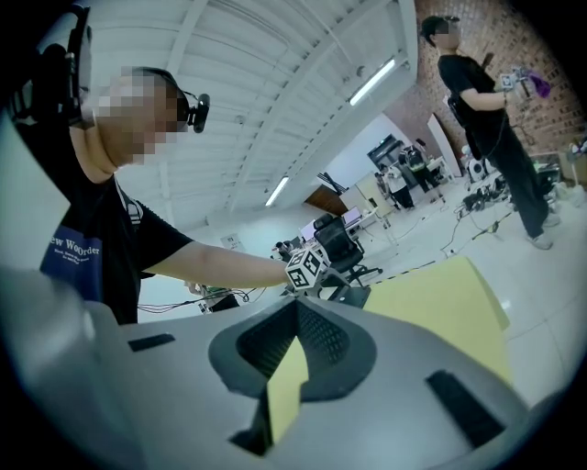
Weighing the point at [252, 193] against the point at [316, 205] for camera distance, the nearer is the point at [252, 193].
Along the viewing axis, the point at [218, 197] lies beyond the point at [260, 137] by 1.03 m.
The point at [230, 248] is at a depth of 3.37 m.
Looking through the camera, the point at [293, 112] is about 2.00 m away.
The scene depth at the point at [317, 158] is 3.64 m.
Going straight from the point at [230, 248] to the point at [260, 137] covers 2.65 m.
